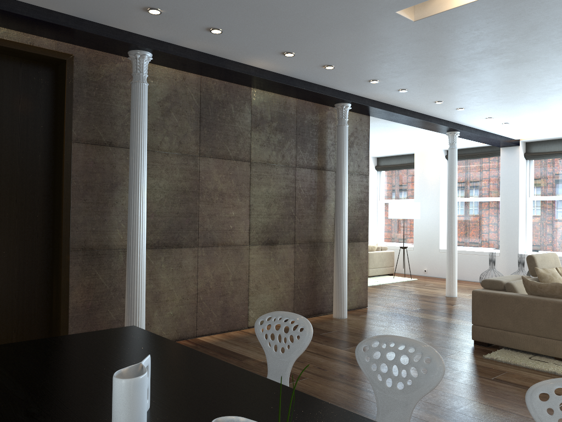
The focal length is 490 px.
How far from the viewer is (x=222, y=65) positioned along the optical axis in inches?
200

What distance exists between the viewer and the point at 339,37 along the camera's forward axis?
4453mm

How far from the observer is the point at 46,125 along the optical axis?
4.56m

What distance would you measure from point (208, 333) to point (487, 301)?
3.04 m

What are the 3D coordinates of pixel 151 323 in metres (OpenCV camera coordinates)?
(-1.33, 1.16, 5.01)

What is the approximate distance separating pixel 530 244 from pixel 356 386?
306 inches

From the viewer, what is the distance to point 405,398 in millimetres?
1963

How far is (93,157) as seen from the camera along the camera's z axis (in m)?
4.61

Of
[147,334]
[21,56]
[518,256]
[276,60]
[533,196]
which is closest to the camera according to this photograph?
[147,334]

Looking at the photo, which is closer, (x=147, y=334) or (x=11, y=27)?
(x=147, y=334)

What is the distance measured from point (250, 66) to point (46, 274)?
296cm

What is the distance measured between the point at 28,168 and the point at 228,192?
6.85ft

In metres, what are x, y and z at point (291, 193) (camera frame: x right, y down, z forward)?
(0.13, -0.23, 6.32)

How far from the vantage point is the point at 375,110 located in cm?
698

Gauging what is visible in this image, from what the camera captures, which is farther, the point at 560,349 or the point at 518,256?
the point at 518,256

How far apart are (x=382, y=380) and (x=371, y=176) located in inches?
439

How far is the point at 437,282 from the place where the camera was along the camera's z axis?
10.5 m

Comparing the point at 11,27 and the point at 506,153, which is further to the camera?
the point at 506,153

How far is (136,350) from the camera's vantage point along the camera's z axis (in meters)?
2.18

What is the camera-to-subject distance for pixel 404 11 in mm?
3992

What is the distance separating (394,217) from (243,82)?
6.17 m

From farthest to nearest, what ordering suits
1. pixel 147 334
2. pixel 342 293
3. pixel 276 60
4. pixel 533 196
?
pixel 533 196, pixel 342 293, pixel 276 60, pixel 147 334

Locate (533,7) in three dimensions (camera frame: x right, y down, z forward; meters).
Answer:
(1.97, -1.58, 3.79)
